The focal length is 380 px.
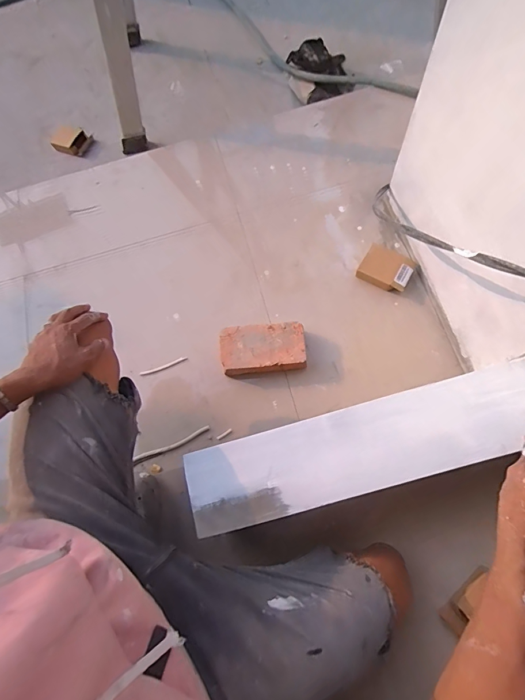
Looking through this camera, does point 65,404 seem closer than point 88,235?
Yes

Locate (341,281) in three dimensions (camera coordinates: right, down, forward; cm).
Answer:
(19.6, -17.0, 93.3)

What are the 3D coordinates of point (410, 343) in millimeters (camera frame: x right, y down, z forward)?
(337, -14, 860)

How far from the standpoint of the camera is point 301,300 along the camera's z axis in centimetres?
92.5

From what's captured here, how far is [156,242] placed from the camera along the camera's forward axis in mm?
990

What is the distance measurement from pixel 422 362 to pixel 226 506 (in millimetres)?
529

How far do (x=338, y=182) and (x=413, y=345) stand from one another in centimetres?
49.9

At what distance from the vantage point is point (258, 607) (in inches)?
19.76

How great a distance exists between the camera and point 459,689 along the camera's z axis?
33.1 cm

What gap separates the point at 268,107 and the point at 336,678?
1.589 m

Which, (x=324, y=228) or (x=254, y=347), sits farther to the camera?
(x=324, y=228)

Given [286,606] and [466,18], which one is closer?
[286,606]

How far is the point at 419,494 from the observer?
0.775m

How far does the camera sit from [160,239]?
0.995 m

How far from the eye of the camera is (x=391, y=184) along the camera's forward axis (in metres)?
0.916

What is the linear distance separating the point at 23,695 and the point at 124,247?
928 millimetres

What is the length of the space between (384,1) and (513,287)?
5.319 feet

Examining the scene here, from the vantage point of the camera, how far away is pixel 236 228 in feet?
3.301

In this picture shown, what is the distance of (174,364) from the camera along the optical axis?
89.0cm

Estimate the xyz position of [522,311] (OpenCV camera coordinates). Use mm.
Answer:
(413, -61, 600)

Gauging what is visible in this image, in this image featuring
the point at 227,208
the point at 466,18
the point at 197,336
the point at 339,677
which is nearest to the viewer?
the point at 339,677

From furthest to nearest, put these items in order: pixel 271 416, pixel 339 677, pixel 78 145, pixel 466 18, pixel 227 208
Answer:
pixel 78 145 > pixel 227 208 > pixel 271 416 > pixel 466 18 > pixel 339 677

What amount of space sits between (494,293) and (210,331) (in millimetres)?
593
